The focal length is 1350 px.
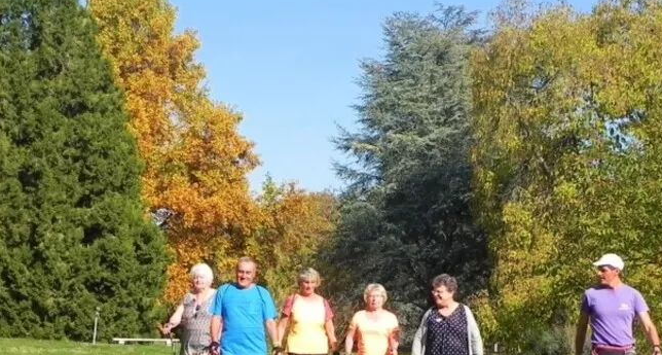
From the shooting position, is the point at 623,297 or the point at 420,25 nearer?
the point at 623,297

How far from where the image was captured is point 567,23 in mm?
40089

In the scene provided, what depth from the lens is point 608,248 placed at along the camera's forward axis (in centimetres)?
2715

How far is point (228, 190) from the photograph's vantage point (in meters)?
46.1

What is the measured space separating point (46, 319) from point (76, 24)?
28.4 feet

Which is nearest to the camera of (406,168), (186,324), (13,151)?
(186,324)

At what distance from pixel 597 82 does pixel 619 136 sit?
1.69m

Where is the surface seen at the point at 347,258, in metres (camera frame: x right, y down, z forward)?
(0.60, 2.86, 47.59)

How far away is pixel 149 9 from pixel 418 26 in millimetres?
9423

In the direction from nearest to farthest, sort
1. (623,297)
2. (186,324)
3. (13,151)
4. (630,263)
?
(623,297) → (186,324) → (630,263) → (13,151)

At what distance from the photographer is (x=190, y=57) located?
1857 inches

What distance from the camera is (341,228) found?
4742 centimetres

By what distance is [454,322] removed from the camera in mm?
13590

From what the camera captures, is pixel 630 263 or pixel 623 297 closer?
pixel 623 297

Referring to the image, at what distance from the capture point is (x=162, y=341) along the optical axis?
39.9 m

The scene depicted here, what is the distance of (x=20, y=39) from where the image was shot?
39.7 metres

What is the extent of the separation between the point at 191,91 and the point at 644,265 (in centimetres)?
2323

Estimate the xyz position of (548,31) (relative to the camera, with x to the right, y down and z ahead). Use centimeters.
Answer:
(637, -427, 3960)

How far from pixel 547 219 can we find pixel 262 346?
24.8 m

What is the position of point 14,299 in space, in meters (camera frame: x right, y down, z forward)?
(-8.99, 3.49, 38.72)

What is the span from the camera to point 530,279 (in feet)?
128

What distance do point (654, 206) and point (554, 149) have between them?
13.4 meters

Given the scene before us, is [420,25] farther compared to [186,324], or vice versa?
[420,25]
